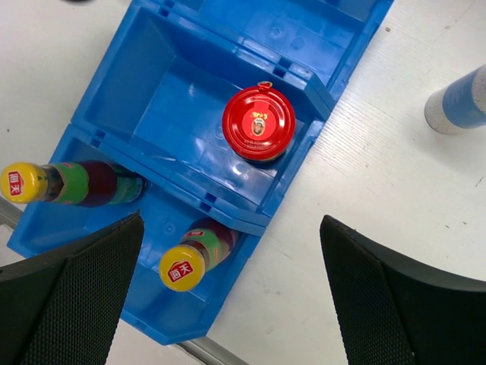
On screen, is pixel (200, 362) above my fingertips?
no
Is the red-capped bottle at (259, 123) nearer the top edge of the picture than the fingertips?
yes
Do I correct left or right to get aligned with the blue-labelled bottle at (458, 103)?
right
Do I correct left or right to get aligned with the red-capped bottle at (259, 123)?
right
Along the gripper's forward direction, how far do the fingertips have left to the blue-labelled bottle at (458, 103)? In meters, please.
0.191 meters
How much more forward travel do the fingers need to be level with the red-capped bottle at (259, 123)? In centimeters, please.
12.9 centimeters
